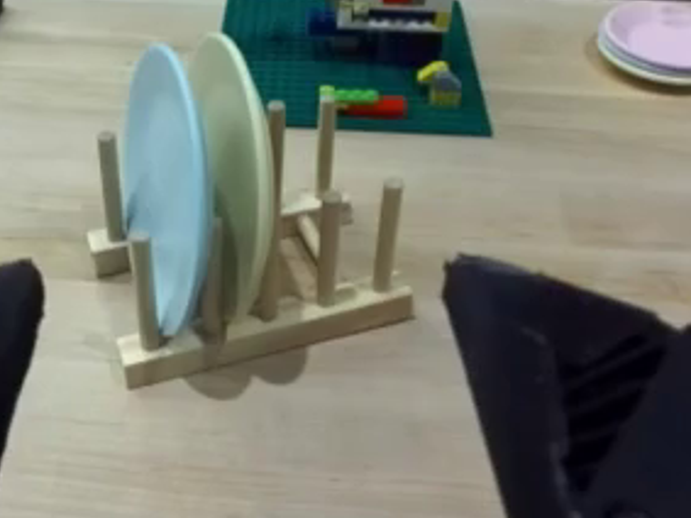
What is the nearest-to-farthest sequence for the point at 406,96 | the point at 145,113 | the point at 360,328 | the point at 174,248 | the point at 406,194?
1. the point at 174,248
2. the point at 145,113
3. the point at 360,328
4. the point at 406,194
5. the point at 406,96

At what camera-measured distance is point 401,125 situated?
0.507m

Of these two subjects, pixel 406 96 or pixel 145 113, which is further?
pixel 406 96

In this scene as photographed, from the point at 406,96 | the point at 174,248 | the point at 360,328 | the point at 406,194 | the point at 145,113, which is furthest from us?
the point at 406,96

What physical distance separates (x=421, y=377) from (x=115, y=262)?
0.472 feet

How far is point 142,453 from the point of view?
335 millimetres

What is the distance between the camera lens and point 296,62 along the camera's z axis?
546 millimetres

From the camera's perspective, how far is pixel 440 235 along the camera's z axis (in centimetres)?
44.3

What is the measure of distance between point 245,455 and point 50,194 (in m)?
0.186

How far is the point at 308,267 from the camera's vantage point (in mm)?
415

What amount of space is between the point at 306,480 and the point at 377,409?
4.4cm

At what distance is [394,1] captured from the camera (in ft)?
1.671

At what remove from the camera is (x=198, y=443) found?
1.120 ft

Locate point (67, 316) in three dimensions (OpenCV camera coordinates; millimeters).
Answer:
(-122, 25, 382)

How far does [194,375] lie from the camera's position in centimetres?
36.5

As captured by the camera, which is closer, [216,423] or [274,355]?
[216,423]

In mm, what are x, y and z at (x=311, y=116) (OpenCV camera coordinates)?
(-20, -81, 504)

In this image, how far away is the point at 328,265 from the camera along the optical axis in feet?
1.209

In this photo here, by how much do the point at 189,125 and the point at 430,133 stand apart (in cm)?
22.8

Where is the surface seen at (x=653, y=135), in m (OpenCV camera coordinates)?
(0.170, -0.070, 0.522)

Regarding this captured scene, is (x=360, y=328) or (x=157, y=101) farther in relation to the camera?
(x=360, y=328)

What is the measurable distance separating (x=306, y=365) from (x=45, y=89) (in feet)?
0.841

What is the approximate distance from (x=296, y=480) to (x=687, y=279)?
214 millimetres
